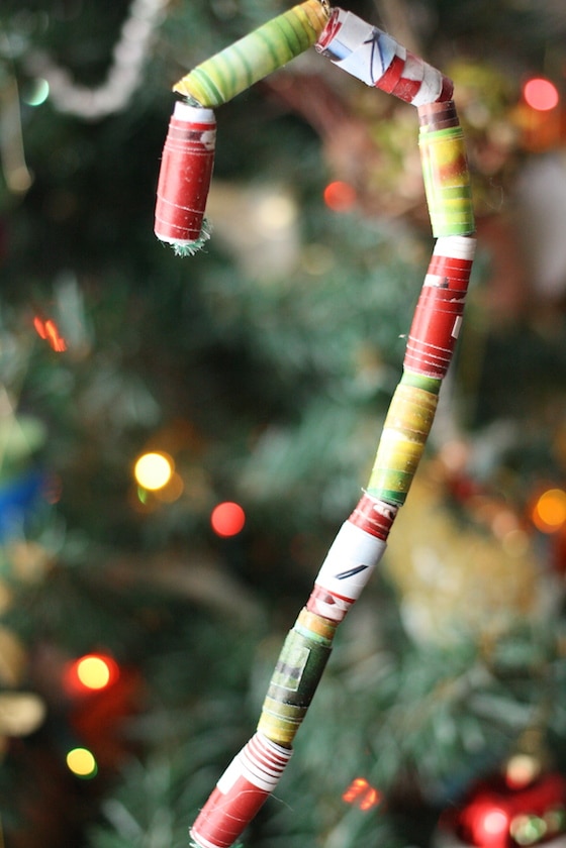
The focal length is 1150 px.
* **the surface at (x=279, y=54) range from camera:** 17.6 cm
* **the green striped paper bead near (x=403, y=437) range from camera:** 18.7 cm
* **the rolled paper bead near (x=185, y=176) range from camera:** 17.7 cm
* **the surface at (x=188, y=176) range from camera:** 17.7 cm
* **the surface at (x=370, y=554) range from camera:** 18.8 cm
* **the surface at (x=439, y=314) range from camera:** 18.8 cm
